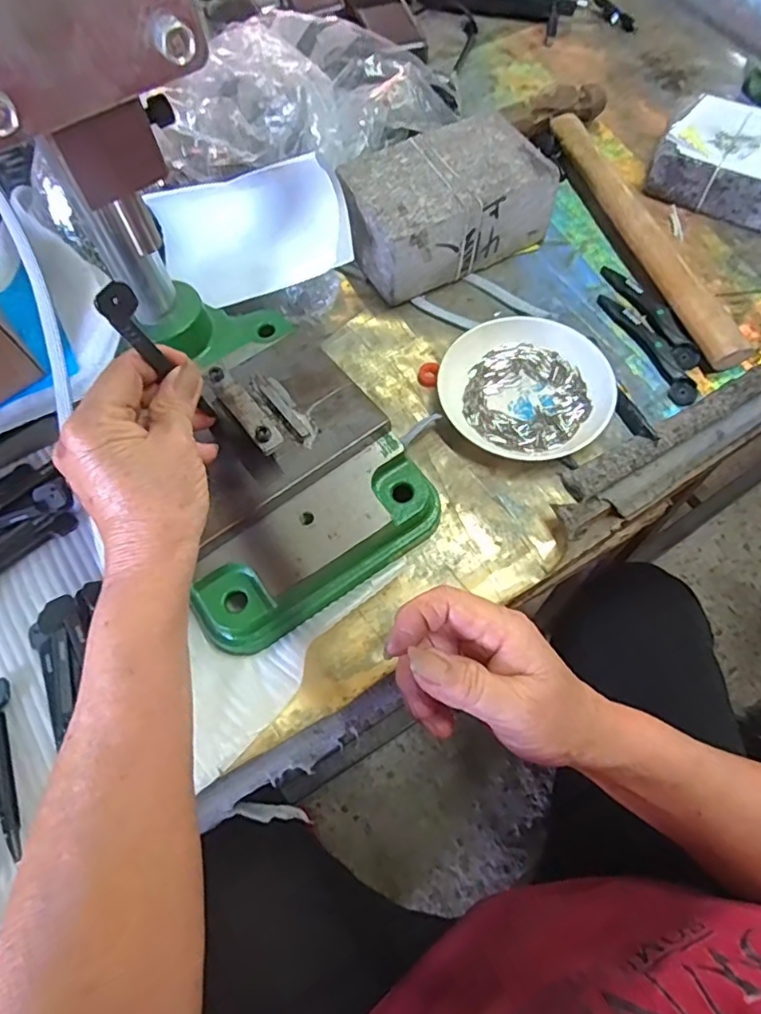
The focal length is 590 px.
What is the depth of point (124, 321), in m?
0.289
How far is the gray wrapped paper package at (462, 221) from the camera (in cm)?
47.7
